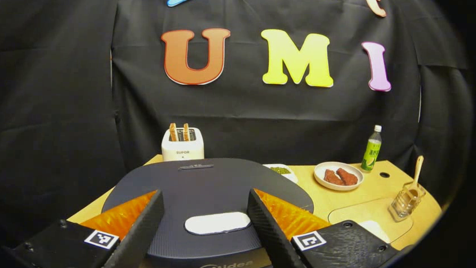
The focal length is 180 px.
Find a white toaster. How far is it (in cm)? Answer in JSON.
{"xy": [182, 143], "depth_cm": 51.5}
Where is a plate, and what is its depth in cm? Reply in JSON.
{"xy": [339, 176], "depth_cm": 49.9}
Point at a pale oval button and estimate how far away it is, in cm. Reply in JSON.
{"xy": [217, 222], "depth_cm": 13.4}
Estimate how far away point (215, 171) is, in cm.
26.4
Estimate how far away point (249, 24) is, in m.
0.701
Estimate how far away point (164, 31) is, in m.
0.760
